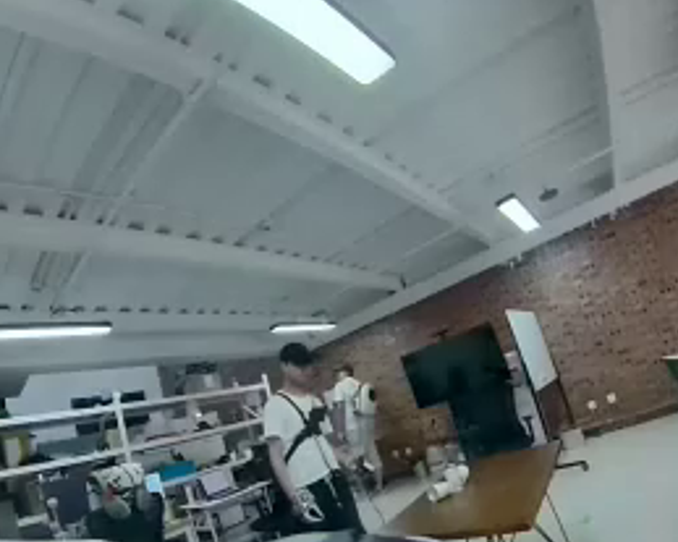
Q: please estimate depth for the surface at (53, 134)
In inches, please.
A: 72.1
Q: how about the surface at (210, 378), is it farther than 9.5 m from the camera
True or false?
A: False
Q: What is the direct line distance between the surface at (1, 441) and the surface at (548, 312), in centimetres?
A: 598.8
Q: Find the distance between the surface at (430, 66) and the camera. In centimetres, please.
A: 223.2
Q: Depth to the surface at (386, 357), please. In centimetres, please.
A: 581.9
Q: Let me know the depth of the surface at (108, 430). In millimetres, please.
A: 3283
